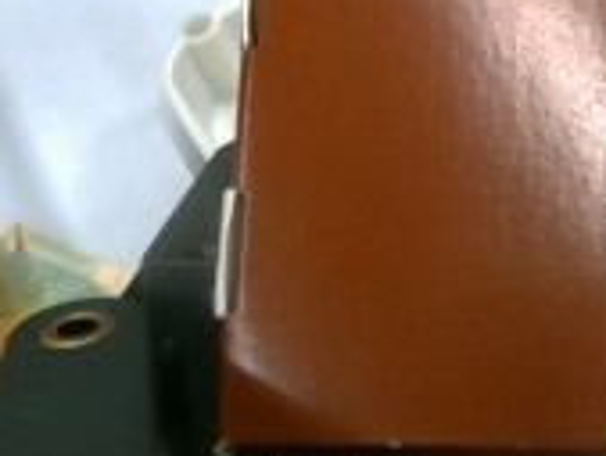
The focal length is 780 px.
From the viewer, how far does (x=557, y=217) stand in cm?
7.2

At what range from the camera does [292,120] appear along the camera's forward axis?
0.263ft

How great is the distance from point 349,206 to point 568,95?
0.025 metres

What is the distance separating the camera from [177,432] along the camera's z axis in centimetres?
8.2

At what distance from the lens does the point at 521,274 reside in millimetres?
72

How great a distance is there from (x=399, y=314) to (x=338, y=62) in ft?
0.088

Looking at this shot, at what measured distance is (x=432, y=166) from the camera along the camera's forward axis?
0.249 feet

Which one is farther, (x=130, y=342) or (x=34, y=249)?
(x=34, y=249)

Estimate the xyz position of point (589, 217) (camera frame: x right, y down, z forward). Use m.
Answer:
(0.027, -0.001, 0.072)

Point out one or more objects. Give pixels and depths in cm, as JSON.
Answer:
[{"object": "brown carton", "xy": [510, 149], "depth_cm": 7.5}]

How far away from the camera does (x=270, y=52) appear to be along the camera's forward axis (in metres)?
0.082

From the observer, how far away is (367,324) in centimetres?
7.4

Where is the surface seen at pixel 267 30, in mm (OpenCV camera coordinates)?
(-4, -21, 83)

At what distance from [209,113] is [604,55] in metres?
0.256

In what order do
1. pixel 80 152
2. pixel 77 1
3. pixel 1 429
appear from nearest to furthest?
pixel 1 429 < pixel 80 152 < pixel 77 1

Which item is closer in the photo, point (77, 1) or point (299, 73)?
point (299, 73)

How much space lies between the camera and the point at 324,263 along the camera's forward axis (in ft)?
0.248

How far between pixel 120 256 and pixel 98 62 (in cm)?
10.9
